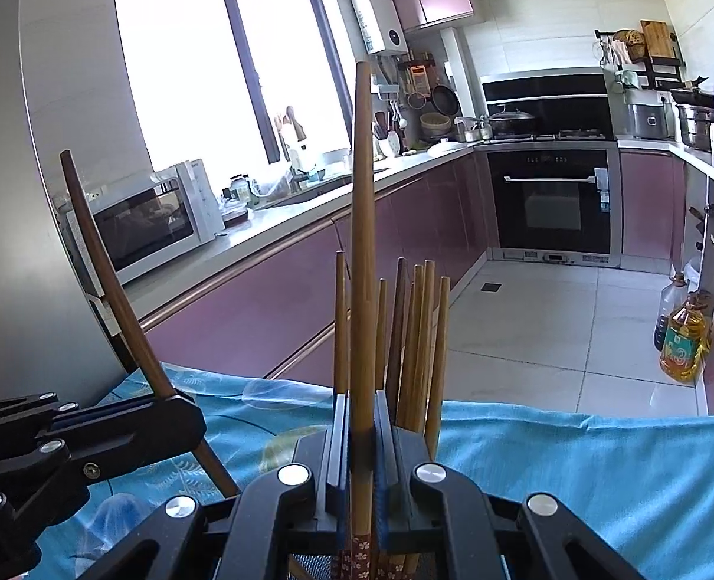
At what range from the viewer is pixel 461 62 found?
2246 mm

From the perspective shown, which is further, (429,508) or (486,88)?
(486,88)

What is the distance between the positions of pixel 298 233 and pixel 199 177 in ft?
1.167

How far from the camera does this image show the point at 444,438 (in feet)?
0.970

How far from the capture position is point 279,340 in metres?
1.015

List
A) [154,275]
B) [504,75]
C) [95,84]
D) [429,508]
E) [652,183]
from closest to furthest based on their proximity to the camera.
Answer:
[429,508]
[154,275]
[95,84]
[652,183]
[504,75]

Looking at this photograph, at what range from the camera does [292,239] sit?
1.036 metres

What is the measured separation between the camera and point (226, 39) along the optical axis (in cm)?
147.0

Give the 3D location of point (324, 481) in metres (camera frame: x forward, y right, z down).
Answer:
(0.077, -0.008, 0.045)

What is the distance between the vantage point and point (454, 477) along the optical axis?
0.241 ft

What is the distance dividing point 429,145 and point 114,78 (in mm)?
2156

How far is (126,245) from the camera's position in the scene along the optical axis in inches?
32.39

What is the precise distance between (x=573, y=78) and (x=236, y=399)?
2629mm

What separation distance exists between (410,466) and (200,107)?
178.3 cm

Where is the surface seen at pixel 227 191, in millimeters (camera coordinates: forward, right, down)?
(1523, -581, -451)

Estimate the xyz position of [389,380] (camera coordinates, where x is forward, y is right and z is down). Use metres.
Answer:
(0.143, 0.013, 0.037)

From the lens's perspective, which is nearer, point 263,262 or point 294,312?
point 263,262

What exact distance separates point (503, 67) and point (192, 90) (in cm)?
211.0

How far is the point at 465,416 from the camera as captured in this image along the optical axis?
306mm

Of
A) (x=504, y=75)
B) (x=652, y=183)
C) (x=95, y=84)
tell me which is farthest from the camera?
(x=504, y=75)

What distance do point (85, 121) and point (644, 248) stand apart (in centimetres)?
282.0

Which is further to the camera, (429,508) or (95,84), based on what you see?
(95,84)

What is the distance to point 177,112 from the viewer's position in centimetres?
132.9
